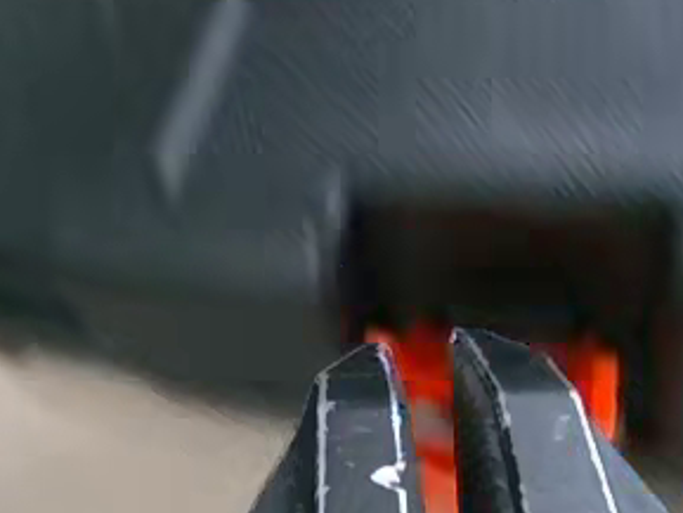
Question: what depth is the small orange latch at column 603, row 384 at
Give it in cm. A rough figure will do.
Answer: About 11 centimeters

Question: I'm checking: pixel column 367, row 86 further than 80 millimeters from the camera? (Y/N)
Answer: Y

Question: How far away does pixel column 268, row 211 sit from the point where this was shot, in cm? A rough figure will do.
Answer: About 11 centimeters

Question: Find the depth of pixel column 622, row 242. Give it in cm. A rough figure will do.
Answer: About 10 centimeters

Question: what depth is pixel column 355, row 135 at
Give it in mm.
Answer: About 109 millimeters

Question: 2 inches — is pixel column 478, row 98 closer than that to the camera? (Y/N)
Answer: N

